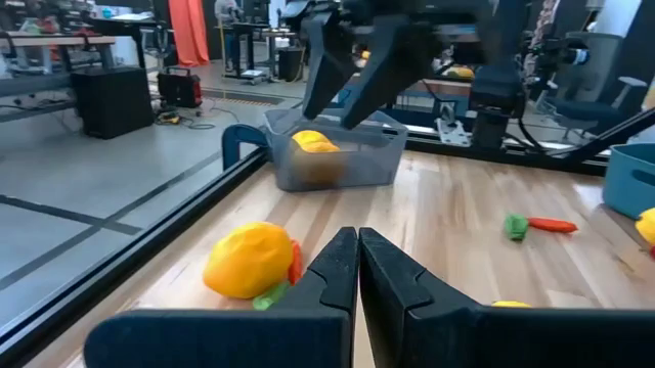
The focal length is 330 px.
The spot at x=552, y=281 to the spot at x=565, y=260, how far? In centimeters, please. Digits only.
5.0
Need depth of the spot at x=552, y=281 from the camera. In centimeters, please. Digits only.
31.8
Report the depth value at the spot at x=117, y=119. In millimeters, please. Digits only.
3157
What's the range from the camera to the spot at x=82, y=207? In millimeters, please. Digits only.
2005
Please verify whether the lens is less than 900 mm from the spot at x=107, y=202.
Nope
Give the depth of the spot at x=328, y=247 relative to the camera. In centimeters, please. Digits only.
8.7
